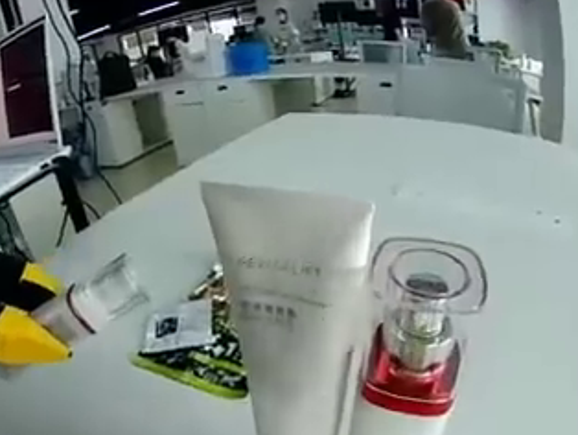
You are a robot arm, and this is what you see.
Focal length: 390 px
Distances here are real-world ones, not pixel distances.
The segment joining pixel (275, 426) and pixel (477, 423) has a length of 6.5 inches.
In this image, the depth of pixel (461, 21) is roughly 126.4 inches.
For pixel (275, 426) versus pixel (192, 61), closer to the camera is pixel (275, 426).
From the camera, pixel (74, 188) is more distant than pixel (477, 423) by 19.3 inches.
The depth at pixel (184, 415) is 9.8 inches.
